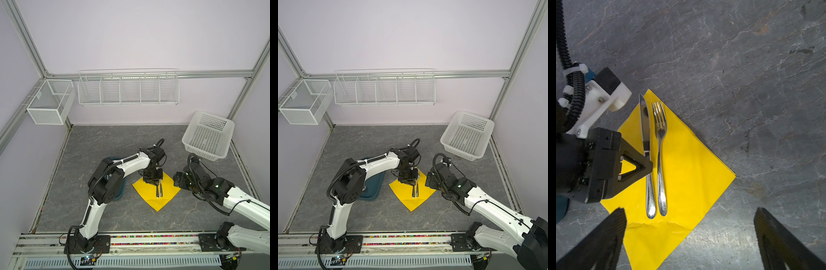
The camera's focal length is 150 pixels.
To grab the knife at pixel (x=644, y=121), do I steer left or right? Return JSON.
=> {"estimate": "left"}
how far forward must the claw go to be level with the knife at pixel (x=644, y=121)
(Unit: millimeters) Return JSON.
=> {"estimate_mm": 181}
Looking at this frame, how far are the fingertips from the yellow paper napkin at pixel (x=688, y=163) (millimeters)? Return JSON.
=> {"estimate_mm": 132}
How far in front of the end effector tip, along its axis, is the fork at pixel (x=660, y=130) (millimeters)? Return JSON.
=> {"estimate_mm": 164}
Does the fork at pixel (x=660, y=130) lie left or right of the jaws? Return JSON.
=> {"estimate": "left"}
